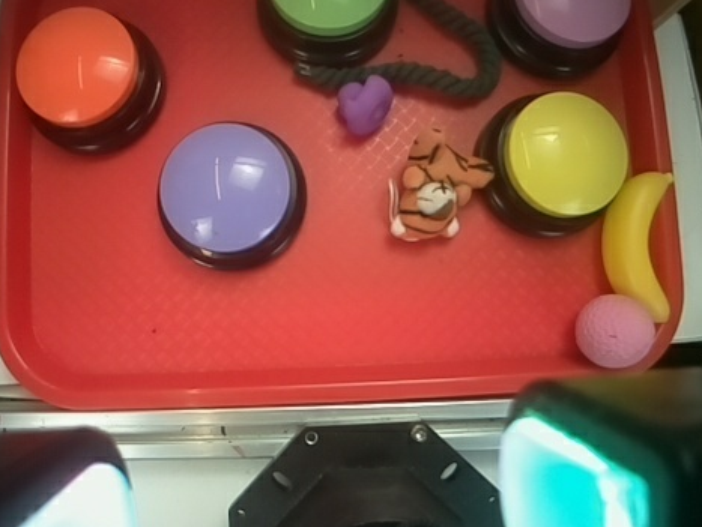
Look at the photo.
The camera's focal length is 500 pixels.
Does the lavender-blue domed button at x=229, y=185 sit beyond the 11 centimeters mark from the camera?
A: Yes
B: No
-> A
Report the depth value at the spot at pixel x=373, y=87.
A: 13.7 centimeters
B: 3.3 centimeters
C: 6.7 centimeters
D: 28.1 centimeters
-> D
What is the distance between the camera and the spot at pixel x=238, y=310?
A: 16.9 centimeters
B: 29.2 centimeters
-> B
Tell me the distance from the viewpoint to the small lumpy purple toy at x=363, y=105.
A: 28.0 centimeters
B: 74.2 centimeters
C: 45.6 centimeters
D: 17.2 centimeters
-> A
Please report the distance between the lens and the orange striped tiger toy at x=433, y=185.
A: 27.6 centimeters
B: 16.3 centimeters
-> A
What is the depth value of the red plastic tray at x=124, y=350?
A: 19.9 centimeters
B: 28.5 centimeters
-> B
